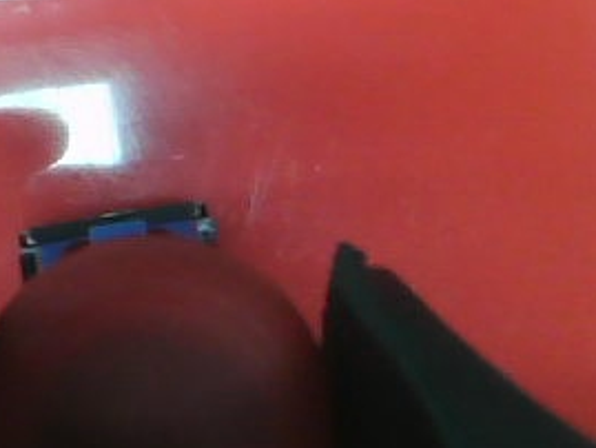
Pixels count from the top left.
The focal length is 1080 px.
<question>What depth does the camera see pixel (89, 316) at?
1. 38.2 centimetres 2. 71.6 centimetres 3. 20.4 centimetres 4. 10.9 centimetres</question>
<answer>4</answer>
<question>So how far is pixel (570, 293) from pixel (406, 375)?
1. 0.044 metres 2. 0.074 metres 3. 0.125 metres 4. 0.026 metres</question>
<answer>3</answer>
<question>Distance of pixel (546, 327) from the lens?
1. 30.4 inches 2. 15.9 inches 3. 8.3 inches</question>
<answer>3</answer>
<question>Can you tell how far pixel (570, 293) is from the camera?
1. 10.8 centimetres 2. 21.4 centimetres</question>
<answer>2</answer>
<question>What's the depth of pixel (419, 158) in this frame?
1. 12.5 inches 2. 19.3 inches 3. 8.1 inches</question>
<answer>3</answer>
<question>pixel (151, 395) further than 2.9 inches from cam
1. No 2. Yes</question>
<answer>2</answer>
